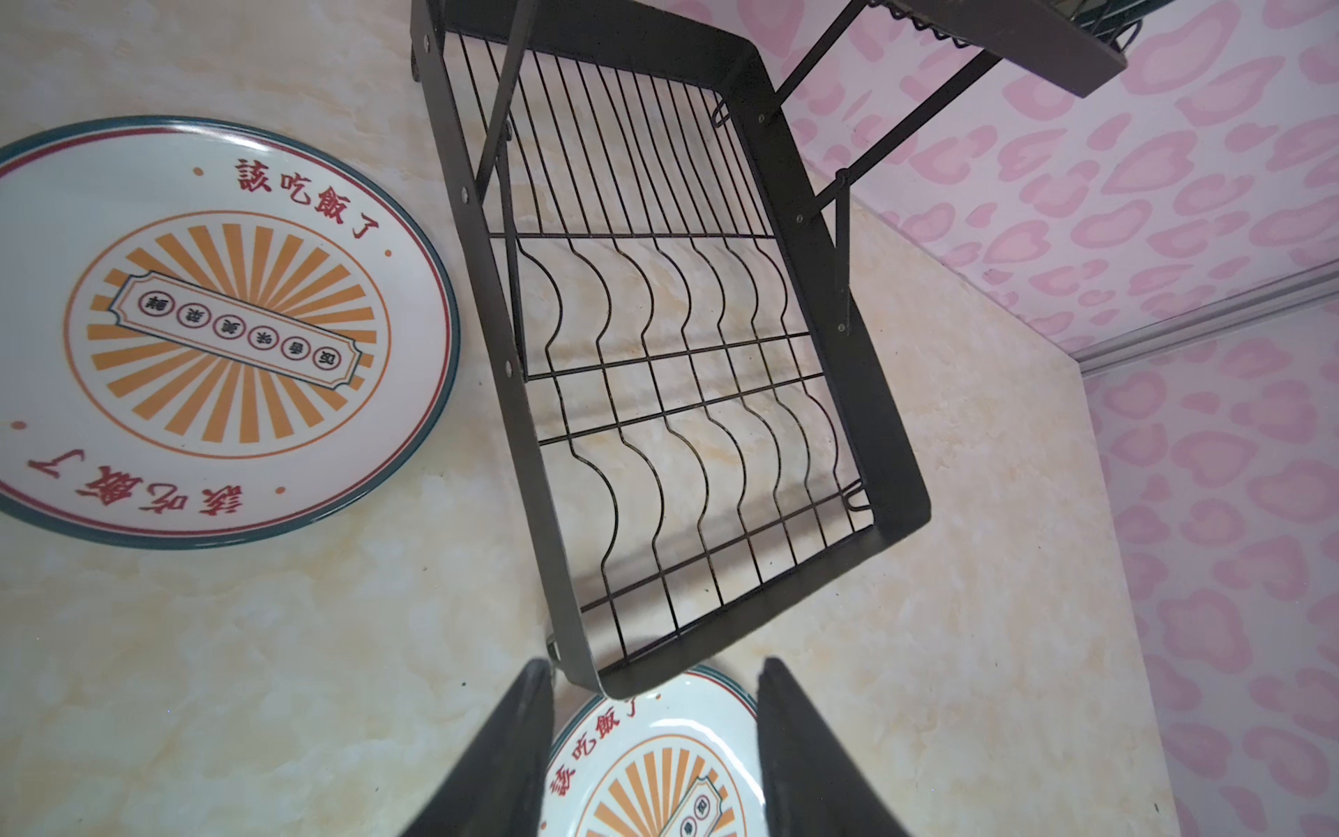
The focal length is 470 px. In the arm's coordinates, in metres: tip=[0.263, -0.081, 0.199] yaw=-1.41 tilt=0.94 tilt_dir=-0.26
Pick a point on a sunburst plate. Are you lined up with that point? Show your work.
Sunburst plate: pixel (653, 767)
Spot straight below the gripper: (482, 637)
Error right in the image ≈ 0.104 m
Error up in the image ≈ -0.069 m
Image right, in the arm's axes = (cos(yaw), sin(yaw)) = (cos(-1.41), sin(-1.41)) = (0.160, -0.987)
Image up, in the arm's axes = (-sin(yaw), cos(yaw)) = (0.987, 0.160)
Move = error right × image right + error up × image up = 0.104 × (0.160, -0.987) + (-0.069) × (0.987, 0.160) = (-0.051, -0.114) m
New position = tip + move = (0.263, -0.081) + (-0.051, -0.114) = (0.212, -0.195) m
Distance to move = √((-0.051)² + (-0.114)²) = 0.125 m
Lined up (within 0.02 m)? 0.125 ≥ 0.02, so no
